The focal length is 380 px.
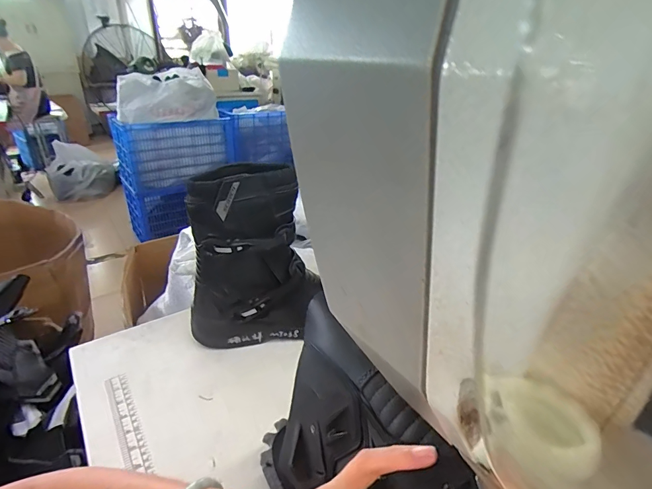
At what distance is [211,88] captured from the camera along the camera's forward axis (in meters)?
2.539

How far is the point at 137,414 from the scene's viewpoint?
48.6cm

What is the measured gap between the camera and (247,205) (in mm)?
501

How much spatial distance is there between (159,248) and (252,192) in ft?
3.149

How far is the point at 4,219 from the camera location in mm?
1334

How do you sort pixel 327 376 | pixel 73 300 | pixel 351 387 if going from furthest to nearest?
pixel 73 300, pixel 327 376, pixel 351 387

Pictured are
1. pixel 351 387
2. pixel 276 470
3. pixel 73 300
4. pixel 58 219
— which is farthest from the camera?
pixel 58 219

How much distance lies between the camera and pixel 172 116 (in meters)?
2.411

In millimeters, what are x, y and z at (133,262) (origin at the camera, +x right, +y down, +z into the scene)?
(-666, 63, 1333)

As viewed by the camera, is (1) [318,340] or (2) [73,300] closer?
(1) [318,340]

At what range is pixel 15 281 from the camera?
0.849m

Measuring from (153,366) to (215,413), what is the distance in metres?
0.135

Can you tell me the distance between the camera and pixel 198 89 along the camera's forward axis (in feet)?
7.931

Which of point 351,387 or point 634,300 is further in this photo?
point 351,387

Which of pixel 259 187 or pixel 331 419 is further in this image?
pixel 259 187

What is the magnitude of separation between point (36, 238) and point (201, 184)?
3.845 ft

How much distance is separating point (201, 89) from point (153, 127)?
393 mm

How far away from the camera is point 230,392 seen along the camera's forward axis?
0.517 metres

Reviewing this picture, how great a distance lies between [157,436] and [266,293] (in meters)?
0.222

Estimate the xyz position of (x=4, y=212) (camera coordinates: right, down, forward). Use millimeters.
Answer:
(-1114, -111, 1334)

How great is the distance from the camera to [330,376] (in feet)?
0.940

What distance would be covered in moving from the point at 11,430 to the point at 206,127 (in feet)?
7.513

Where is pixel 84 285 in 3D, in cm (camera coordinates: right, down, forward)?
(-78.5, 13.2, 124.9)
